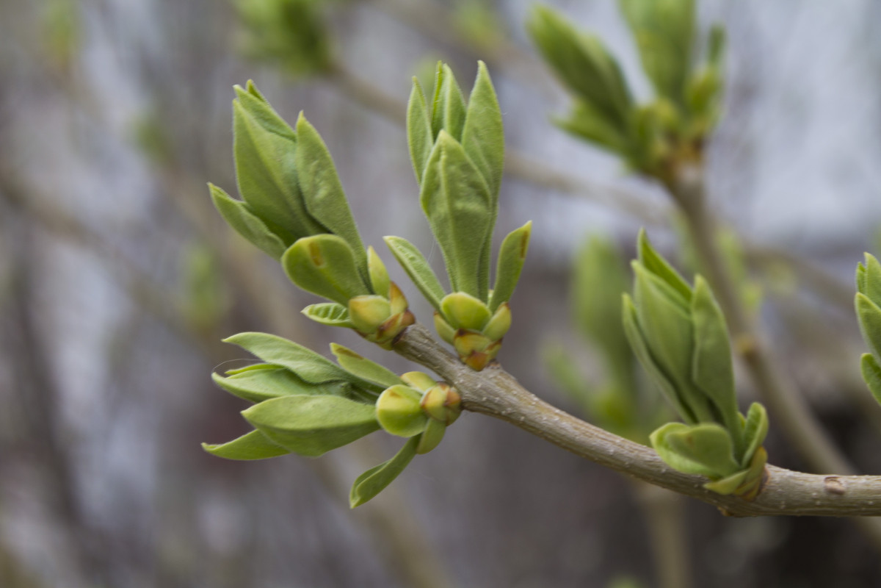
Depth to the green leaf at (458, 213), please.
The depth is 0.127 m.
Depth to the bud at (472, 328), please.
The depth is 0.130 m.
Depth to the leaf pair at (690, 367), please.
The depth is 0.126 m.
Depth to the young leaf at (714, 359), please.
The depth is 0.122 m.
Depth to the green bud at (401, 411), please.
The depth is 0.124 m.
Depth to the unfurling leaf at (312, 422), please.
The depth is 0.123 m.
